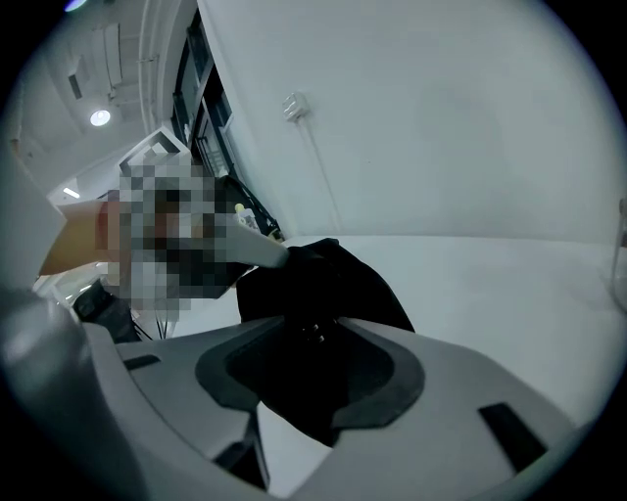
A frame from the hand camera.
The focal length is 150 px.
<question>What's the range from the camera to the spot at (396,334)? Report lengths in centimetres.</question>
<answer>Around 6.4 cm</answer>
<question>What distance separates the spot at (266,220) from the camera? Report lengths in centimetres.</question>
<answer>Around 84.0 cm</answer>
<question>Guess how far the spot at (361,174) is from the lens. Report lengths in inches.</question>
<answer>Around 16.7 in</answer>
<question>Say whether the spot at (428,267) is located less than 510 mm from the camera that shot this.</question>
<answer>Yes</answer>
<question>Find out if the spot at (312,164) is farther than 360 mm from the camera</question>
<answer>Yes</answer>
